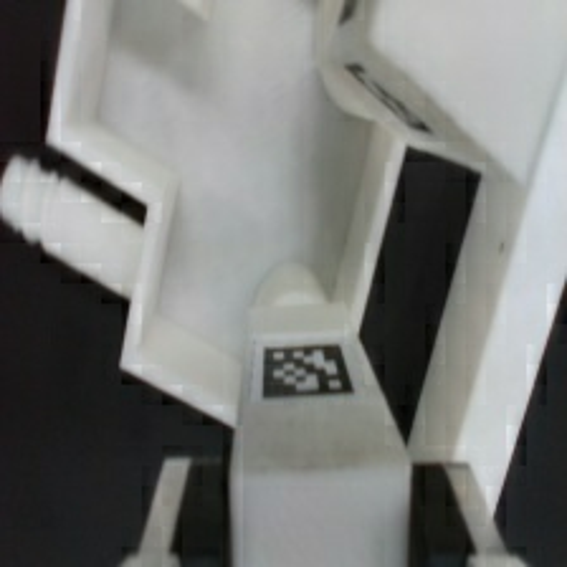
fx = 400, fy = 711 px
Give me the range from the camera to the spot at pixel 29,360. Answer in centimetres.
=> 15.4 cm
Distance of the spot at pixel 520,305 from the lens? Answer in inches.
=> 5.2 in
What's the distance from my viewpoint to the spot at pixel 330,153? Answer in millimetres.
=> 147 mm
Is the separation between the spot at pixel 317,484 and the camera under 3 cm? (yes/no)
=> No
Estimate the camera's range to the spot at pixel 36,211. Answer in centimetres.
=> 12.8 cm
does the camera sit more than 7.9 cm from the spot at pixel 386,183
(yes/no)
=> Yes
